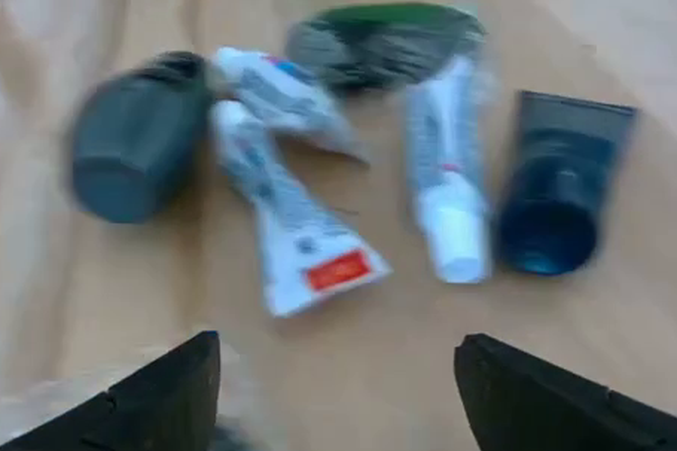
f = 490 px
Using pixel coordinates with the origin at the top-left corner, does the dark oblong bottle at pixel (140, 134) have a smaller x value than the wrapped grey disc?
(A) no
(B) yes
B

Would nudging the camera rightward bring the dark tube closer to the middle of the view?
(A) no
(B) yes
B

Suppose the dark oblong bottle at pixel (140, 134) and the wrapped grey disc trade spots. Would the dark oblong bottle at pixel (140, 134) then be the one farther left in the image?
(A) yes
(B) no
B

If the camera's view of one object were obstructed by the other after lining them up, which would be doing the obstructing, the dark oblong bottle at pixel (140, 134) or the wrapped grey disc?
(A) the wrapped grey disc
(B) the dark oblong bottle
B

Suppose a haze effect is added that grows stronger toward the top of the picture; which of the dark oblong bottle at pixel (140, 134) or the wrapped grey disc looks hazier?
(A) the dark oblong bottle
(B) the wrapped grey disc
B

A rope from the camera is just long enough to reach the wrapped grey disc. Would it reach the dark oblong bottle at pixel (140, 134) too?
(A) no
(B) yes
B

